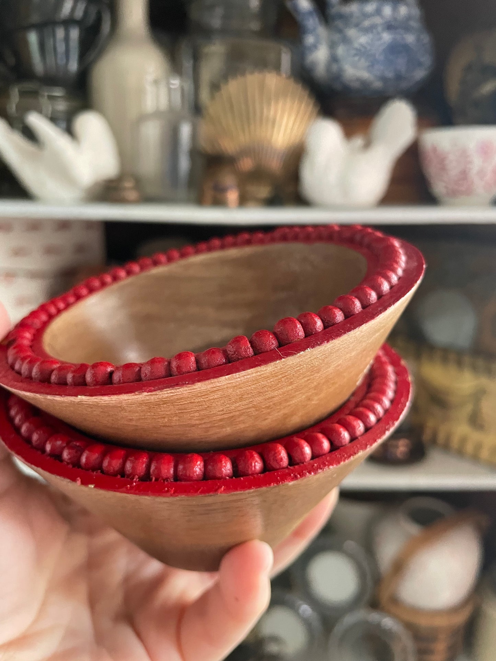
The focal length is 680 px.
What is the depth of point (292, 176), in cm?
55.8
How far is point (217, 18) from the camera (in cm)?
56.7
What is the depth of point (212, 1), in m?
0.564
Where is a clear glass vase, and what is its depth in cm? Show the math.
Position in the image: (168, 150)
Endpoints: (166, 200), (171, 77)
Size in pixels = √((171 - 166)² + (200 - 77)²) = 123 px
Physical size ≈ 10.0 cm
Depth = focal length × physical size / size in pixels = 680 × 10.0 / 123 = 55.3 cm
